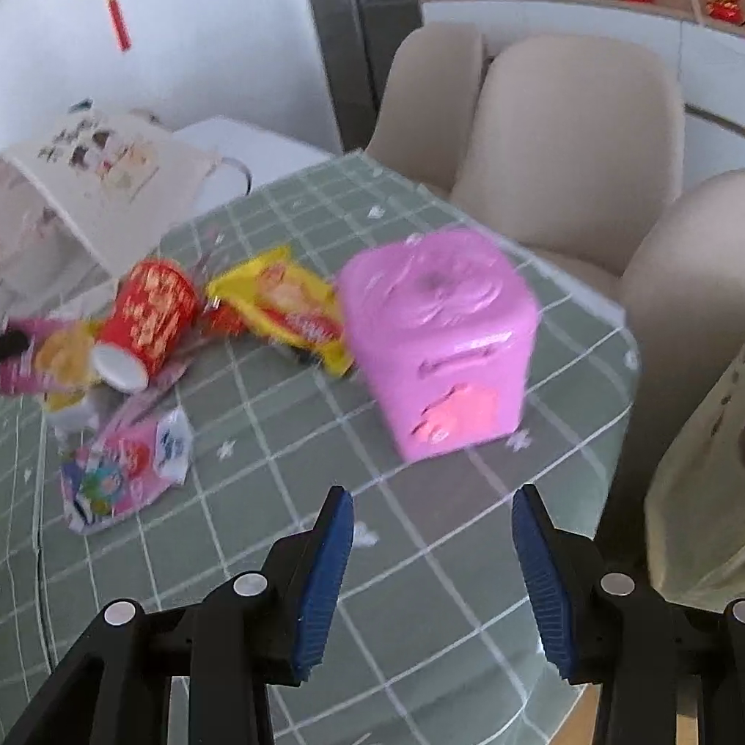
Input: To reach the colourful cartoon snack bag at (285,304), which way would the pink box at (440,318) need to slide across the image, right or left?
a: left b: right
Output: a: left
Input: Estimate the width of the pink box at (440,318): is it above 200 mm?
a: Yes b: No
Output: b: No
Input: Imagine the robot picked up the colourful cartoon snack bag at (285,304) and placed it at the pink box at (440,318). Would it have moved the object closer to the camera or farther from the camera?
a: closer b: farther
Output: a: closer
